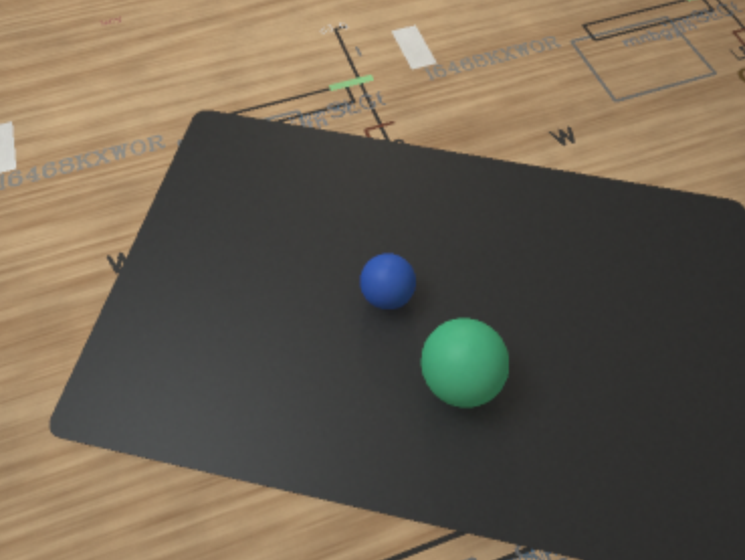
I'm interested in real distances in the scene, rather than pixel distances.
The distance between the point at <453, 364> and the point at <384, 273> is 82 millimetres.
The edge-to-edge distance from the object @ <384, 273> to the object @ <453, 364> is 32 millimetres.
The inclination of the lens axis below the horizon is 62 deg.
